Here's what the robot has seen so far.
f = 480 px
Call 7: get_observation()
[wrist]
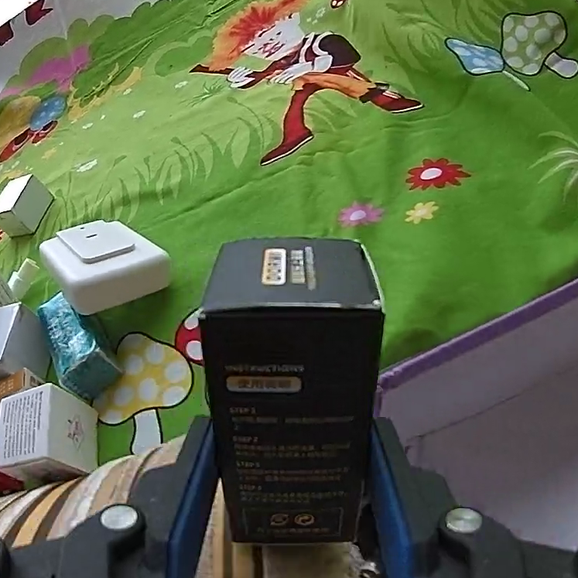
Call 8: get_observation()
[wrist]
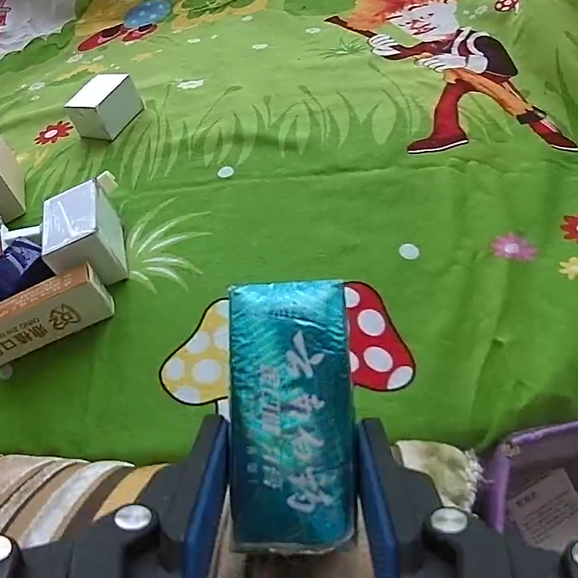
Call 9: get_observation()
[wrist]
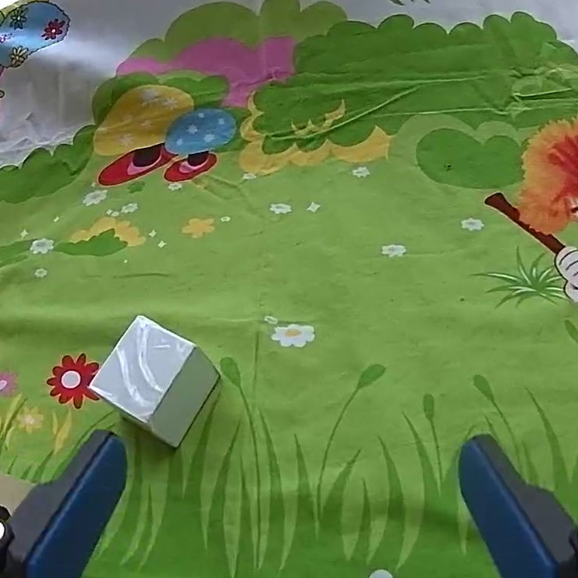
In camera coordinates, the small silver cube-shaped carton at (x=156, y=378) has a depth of 201 millimetres.
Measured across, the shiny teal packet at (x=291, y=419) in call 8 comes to 30 millimetres.
